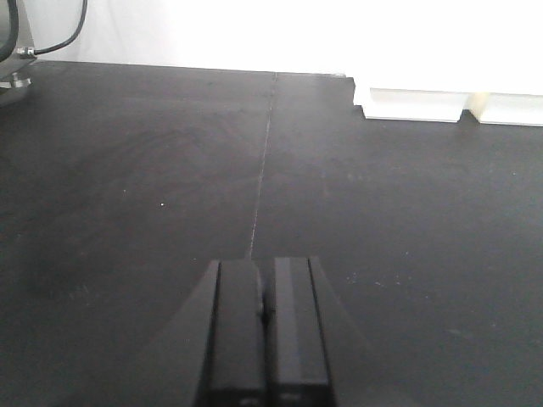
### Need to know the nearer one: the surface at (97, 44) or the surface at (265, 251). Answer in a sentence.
Checking the surface at (97, 44) against the surface at (265, 251), the one with less depth is the surface at (265, 251).

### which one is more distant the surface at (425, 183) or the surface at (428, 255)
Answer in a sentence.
Ranking the surface at (425, 183) and the surface at (428, 255) by depth, the farther comes out as the surface at (425, 183).

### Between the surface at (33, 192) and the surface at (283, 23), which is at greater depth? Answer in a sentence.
Of the surface at (33, 192) and the surface at (283, 23), the one sitting further away is the surface at (283, 23).

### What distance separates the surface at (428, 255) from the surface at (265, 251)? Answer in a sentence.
A string stretched from the surface at (428, 255) to the surface at (265, 251) would measure 137 mm.

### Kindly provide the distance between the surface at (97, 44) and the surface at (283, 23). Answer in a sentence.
The distance separating the surface at (97, 44) and the surface at (283, 23) is roughly 351 mm.

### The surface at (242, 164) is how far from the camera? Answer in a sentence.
Along the camera's viewing axis, the surface at (242, 164) is 480 mm out.

